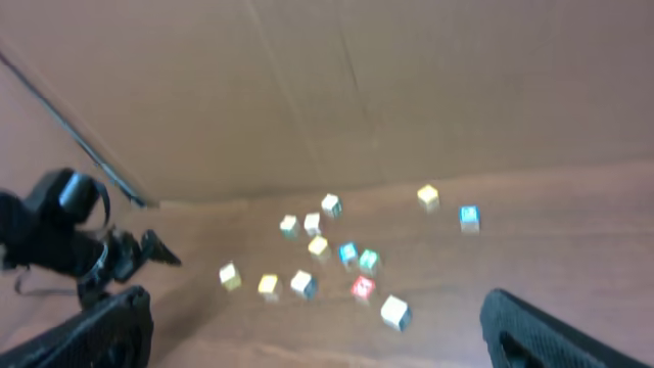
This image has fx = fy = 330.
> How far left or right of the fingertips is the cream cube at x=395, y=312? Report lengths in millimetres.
About 104 millimetres to the right.
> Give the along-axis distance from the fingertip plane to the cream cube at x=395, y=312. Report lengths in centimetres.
29.4 centimetres from the fingertips.
